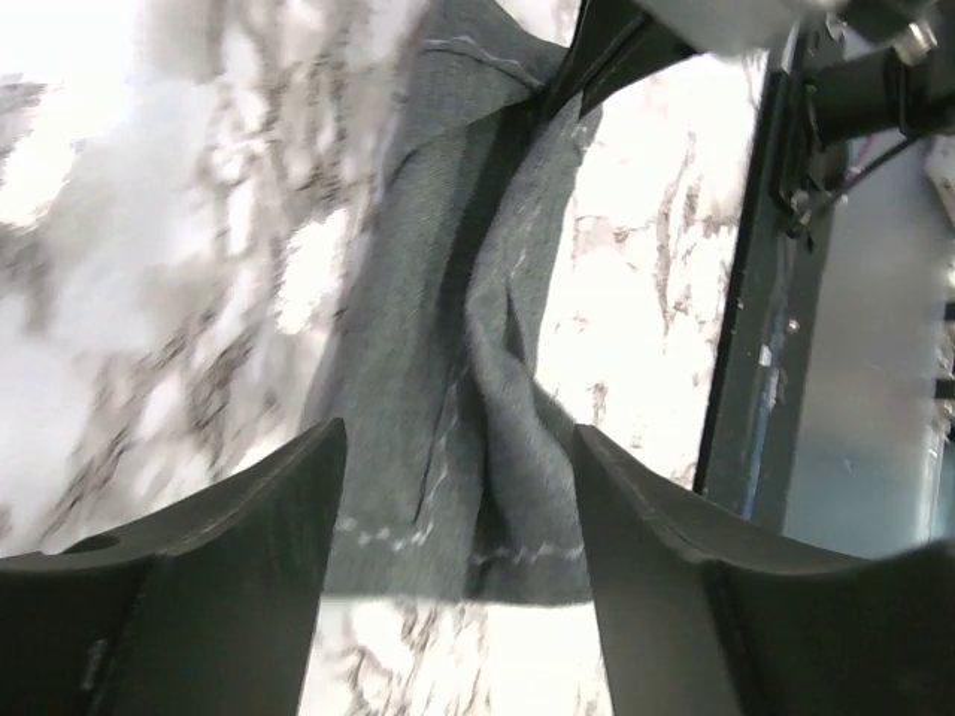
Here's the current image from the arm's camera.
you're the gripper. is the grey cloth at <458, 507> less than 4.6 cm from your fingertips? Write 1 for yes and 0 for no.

0

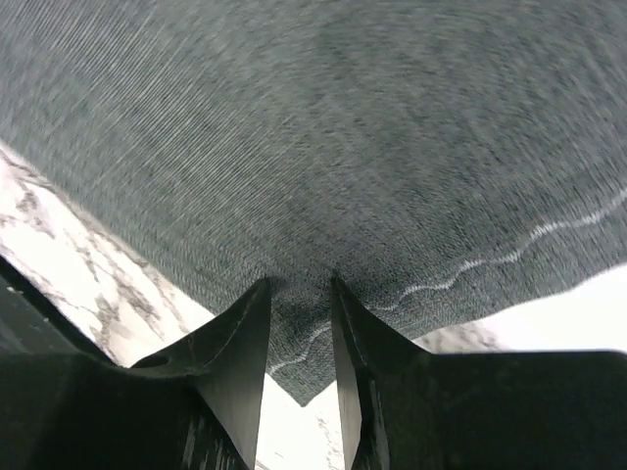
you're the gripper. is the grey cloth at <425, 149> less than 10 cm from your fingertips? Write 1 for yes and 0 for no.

1

